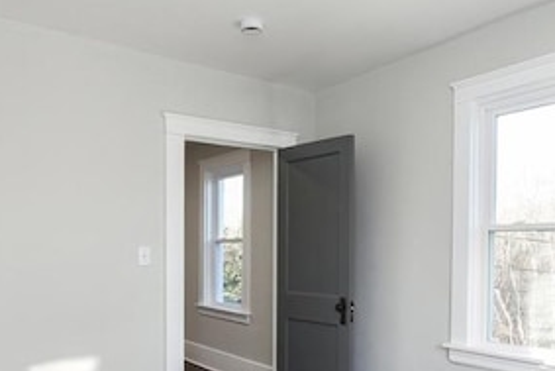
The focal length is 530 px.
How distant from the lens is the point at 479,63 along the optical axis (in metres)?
3.15

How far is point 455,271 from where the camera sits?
3112mm

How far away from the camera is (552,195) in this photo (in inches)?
109

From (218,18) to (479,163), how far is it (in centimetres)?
170

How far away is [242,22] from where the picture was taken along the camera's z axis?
3176 mm

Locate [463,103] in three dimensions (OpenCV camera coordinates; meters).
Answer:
(1.13, -0.48, 3.21)

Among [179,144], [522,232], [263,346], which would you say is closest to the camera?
[522,232]

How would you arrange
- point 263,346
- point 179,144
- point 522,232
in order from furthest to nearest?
point 263,346
point 179,144
point 522,232

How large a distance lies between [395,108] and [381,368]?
181 centimetres

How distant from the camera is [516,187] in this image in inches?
117

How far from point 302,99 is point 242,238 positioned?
5.21ft

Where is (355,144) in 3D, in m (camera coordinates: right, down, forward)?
(0.60, -0.28, 3.98)

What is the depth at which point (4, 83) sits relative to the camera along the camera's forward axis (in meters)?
3.22

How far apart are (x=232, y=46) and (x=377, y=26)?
0.92 meters

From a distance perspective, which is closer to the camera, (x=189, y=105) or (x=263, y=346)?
(x=189, y=105)

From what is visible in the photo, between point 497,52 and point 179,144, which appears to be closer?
point 497,52

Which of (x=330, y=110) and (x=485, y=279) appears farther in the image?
(x=330, y=110)

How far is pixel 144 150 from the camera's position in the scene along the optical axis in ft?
11.9

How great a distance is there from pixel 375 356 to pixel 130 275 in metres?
1.75

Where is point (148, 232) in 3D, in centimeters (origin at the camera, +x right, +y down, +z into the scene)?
(-82, 33, 357)

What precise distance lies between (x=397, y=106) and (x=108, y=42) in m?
1.86

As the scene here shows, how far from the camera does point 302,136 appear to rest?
4.38 meters

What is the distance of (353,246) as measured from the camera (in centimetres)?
367
